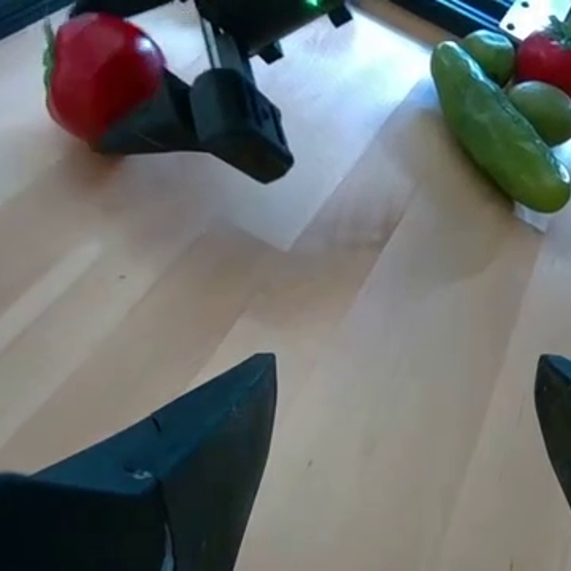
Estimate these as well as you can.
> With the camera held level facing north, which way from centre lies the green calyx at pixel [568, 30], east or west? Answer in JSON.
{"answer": "east"}
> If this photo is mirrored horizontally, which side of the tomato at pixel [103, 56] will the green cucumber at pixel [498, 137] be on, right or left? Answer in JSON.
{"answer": "left"}
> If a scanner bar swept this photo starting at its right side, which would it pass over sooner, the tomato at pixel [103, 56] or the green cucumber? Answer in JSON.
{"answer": "the green cucumber"}
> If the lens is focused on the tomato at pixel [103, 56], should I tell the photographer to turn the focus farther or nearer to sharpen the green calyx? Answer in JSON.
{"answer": "farther"}
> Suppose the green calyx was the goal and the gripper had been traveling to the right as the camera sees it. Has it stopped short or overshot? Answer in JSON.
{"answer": "stopped short"}
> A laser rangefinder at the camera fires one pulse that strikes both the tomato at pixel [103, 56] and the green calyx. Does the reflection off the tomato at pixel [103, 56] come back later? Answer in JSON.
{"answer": "no"}
